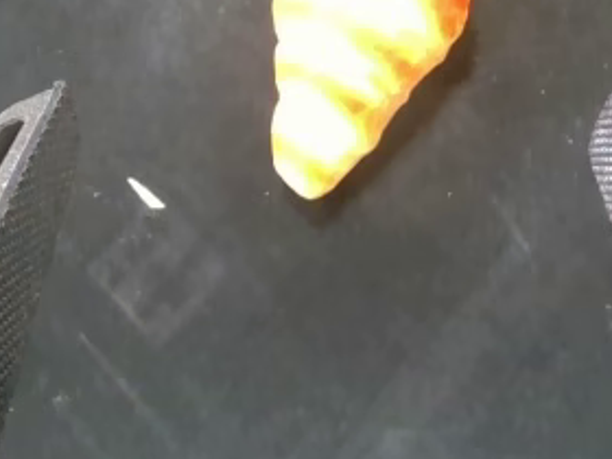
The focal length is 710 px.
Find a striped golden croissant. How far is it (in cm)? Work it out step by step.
Location: (370, 1)
Edge pixels: (277, 31), (460, 29)
Size in the image = sqrt((460 - 277)**2 + (31 - 29)**2) = 183 px
Actual size ~ 7.4 cm
Distance = focal length * actual size / size in the image = 710 * 7.4 / 183 = 28.7 cm
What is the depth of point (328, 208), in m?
0.30
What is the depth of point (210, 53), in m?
0.33
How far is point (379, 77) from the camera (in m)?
0.28
